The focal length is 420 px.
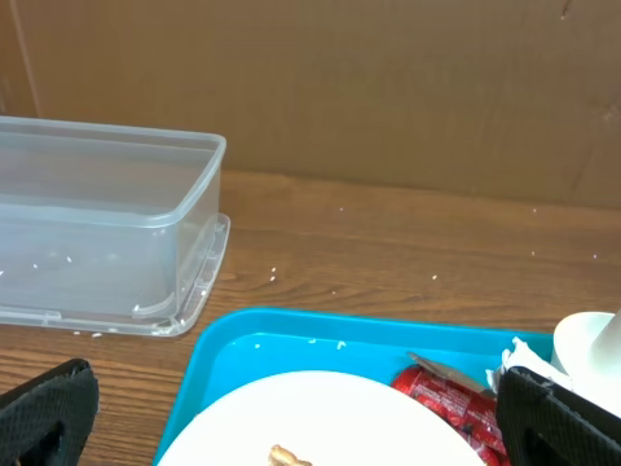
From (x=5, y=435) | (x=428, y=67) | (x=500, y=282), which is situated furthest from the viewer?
(x=428, y=67)

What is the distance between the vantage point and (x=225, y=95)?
578 mm

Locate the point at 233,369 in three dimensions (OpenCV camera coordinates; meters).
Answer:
(-0.056, 0.099, 0.302)

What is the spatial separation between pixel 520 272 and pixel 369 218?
7.04 inches

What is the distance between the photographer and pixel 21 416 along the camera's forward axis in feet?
0.23

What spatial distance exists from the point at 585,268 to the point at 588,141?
0.20m

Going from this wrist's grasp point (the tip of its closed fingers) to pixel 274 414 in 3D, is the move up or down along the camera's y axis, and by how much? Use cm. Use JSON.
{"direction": "down", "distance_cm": 7.6}

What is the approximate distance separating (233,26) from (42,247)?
0.38m

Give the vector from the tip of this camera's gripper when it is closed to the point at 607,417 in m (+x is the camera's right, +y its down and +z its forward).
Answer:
(0.053, -0.004, -0.025)

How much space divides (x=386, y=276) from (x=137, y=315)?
23.4 centimetres

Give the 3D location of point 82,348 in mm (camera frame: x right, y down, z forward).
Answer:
(-172, 87, 309)

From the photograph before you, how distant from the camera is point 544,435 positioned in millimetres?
80

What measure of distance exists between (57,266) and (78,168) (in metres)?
0.17

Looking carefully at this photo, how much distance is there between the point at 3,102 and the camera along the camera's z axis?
0.61 metres

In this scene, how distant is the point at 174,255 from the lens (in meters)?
0.30

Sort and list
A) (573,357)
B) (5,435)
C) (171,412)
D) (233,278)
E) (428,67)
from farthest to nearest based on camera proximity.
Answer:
(428,67), (233,278), (573,357), (171,412), (5,435)

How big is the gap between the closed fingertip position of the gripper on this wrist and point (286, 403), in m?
0.18

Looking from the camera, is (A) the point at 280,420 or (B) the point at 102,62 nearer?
(A) the point at 280,420

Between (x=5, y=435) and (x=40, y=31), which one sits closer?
(x=5, y=435)

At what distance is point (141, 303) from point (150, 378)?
0.06m

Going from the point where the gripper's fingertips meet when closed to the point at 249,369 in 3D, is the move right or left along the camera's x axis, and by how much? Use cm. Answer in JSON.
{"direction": "left", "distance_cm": 4.1}

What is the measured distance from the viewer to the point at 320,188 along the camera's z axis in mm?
592

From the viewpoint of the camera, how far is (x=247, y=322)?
330 millimetres

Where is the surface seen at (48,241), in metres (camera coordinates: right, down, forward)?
(-0.186, 0.006, 0.291)

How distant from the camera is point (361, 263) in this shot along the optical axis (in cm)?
43.9

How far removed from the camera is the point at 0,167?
0.44 m

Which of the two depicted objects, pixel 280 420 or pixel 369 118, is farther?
pixel 369 118
